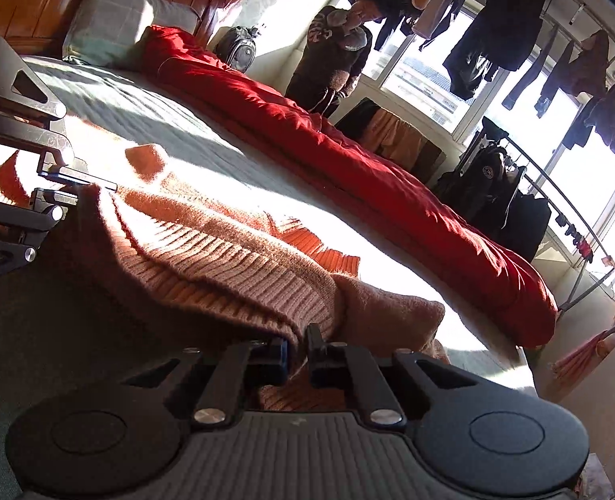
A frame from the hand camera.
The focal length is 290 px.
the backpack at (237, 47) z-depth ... 148.0 centimeters
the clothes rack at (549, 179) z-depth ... 132.6 centimeters
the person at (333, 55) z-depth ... 136.7 centimeters
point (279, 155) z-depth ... 75.7 centimeters
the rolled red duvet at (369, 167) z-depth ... 77.6 centimeters
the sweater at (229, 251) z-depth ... 16.3 centimeters
